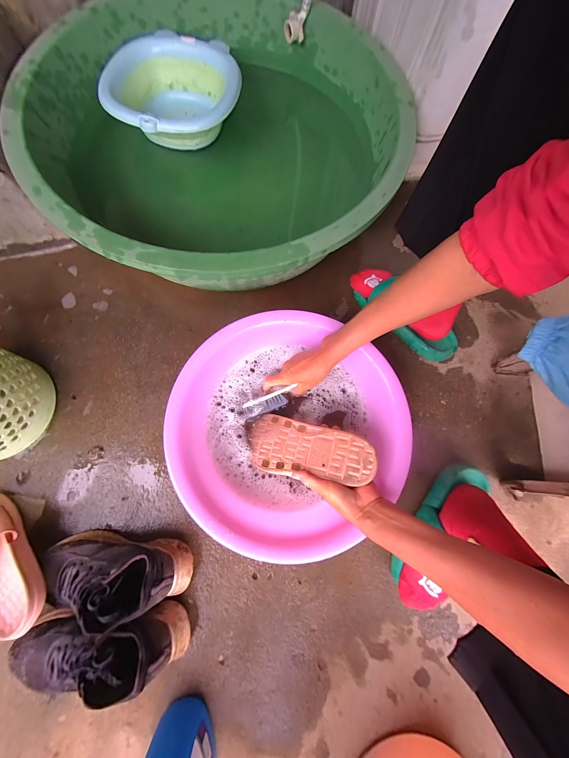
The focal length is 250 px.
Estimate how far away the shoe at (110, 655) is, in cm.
38.6
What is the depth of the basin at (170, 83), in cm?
57.0
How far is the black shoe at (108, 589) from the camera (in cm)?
40.8
